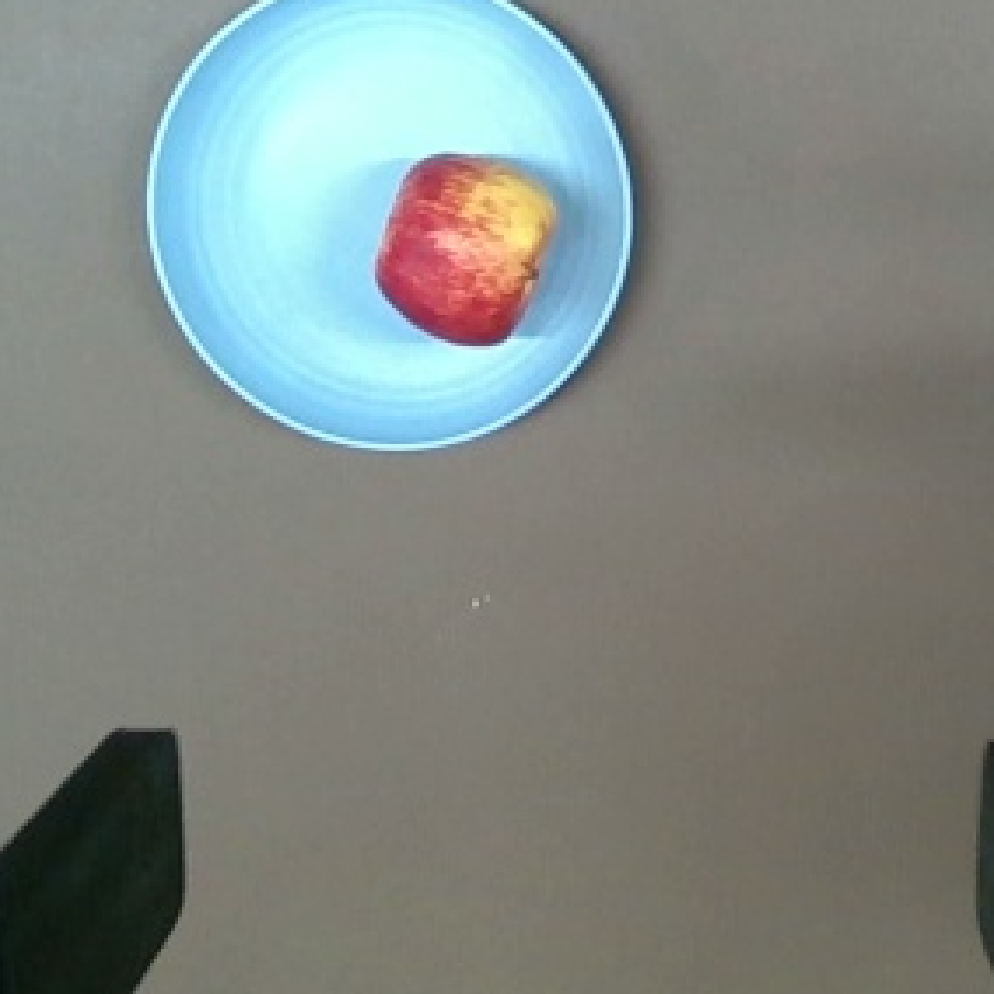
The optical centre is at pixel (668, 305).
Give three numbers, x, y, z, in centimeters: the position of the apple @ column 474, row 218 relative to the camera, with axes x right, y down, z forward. (-7.3, -3.3, 51.0)
